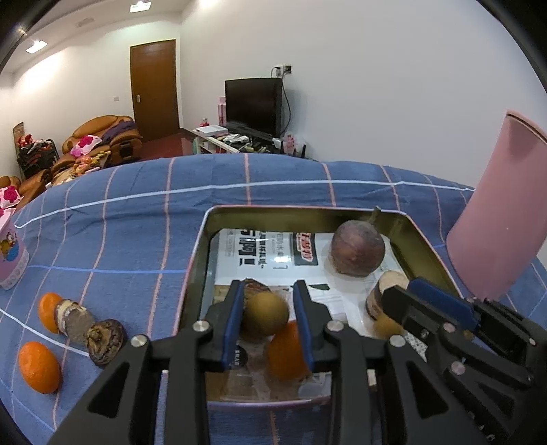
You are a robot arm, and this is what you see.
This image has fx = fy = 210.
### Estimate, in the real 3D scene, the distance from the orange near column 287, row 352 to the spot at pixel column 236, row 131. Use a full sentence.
As the crow flies, the orange near column 287, row 352 to the spot at pixel column 236, row 131 is 1891 millimetres.

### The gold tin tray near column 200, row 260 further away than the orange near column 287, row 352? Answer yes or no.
yes

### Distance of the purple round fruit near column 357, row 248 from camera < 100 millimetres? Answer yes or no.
no

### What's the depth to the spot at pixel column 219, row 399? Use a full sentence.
From where the picture was taken, the spot at pixel column 219, row 399 is about 101 millimetres away.

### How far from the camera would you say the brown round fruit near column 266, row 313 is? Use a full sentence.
Along the camera's viewing axis, the brown round fruit near column 266, row 313 is 105 millimetres out.

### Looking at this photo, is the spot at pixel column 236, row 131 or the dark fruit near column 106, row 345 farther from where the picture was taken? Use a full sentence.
Between the spot at pixel column 236, row 131 and the dark fruit near column 106, row 345, the object deeper in the scene is the spot at pixel column 236, row 131.

